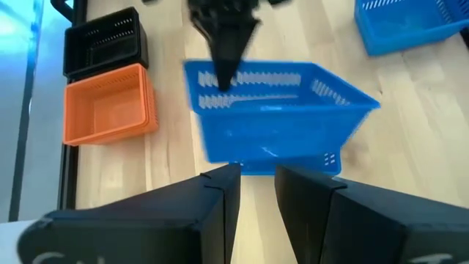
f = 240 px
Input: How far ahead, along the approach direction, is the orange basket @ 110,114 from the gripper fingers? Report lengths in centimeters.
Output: 35.3 centimeters
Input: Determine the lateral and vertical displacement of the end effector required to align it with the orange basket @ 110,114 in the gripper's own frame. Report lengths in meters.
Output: left: 0.260 meters, then down: 0.067 meters
